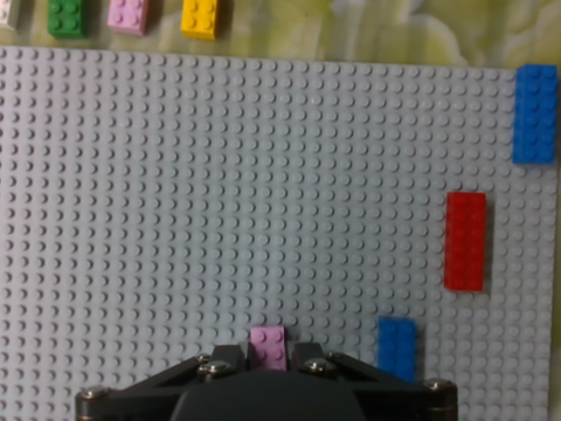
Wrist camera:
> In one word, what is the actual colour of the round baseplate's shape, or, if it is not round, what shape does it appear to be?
Rectangular
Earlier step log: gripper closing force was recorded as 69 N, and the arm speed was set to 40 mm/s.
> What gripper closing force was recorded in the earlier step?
The recorded gripper closing force was 69 N.
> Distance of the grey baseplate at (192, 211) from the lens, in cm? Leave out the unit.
26.2
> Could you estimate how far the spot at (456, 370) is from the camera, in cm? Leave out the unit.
26.2
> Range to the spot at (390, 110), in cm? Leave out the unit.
26.4
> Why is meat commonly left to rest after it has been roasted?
Resting allows the juices to redistribute, so that the meat remains moist when it is carved.
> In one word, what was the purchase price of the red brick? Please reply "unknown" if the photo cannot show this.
Unknown
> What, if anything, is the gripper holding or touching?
A pink studded brick is positioned between the jaws of the gripper.
